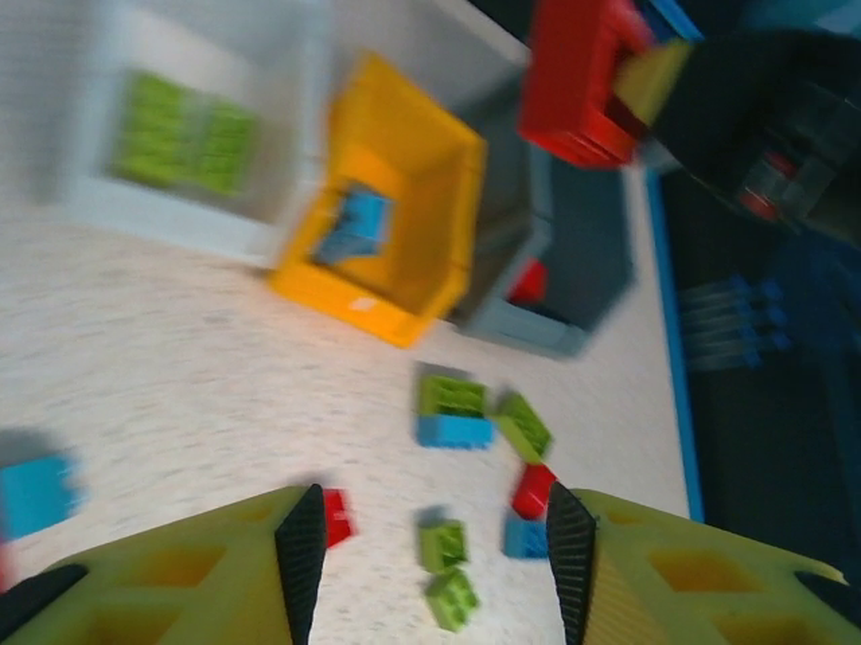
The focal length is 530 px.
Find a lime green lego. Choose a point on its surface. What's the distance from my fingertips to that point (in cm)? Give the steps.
Where the fingertips would meet: at (437, 513), depth ≈ 9.3 cm
Lime green lego: at (452, 601), depth ≈ 39.1 cm
Ahead = object depth - fingertip depth = 39.1 - 9.3 = 29.8 cm
Right of the fingertips ≈ 1.5 cm
Down from the fingertips ≈ 17.6 cm
Distance = sqrt(ahead^2 + right^2 + down^2) = sqrt(29.8^2 + 1.5^2 + 17.6^2) = 34.6 cm
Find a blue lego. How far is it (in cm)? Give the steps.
Location: (525, 536)
Edge pixels: (526, 520), (526, 558)
Span in pixels = 558 - 520 = 38 px
True span ≈ 3.2 cm
Distance = focal length * true span / span in pixels = 530 * 3.2 / 38 = 44.6 cm
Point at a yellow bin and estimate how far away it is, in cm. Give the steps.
Location: (398, 144)
Edge pixels: (353, 325), (434, 103)
Span in pixels = sqrt((434 - 353)^2 + (325 - 103)^2) = 236 px
True span ≈ 18.1 cm
Distance = focal length * true span / span in pixels = 530 * 18.1 / 236 = 40.6 cm
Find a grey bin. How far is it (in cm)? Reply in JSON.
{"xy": [530, 188], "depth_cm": 40.9}
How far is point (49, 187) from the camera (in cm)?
28.6
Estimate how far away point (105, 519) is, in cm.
27.3
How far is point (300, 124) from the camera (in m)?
0.315
